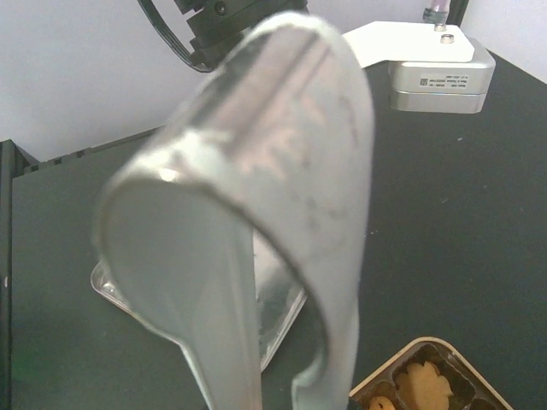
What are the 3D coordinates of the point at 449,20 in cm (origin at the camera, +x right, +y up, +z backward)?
(31.1, 32.4, -64.6)

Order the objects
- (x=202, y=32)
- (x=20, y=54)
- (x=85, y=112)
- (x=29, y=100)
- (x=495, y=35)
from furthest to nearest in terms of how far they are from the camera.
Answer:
1. (x=495, y=35)
2. (x=85, y=112)
3. (x=29, y=100)
4. (x=20, y=54)
5. (x=202, y=32)

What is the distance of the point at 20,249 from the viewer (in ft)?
1.239

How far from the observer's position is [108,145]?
0.502 metres

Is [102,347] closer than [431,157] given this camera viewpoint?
Yes

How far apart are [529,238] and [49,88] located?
0.573m

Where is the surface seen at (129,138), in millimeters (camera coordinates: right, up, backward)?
(-199, 91, -511)

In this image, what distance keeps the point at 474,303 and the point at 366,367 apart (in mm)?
114

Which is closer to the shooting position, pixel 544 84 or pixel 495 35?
pixel 544 84

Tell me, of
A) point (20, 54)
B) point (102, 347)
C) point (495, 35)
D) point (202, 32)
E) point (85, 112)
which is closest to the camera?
point (202, 32)

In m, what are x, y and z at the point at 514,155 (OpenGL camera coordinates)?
(0.285, 0.058, -0.434)

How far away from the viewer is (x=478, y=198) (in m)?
0.394

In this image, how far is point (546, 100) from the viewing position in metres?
0.503

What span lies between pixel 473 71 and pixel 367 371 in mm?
228

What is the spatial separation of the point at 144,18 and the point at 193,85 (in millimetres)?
114

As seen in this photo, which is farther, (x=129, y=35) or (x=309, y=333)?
(x=129, y=35)

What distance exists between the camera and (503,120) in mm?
477

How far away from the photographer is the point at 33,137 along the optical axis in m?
0.499

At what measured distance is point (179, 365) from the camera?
29.9cm

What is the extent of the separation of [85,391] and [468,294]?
33.0 cm

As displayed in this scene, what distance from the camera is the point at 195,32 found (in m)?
0.176

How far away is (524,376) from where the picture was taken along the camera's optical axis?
0.920ft

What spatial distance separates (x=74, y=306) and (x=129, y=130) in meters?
0.298
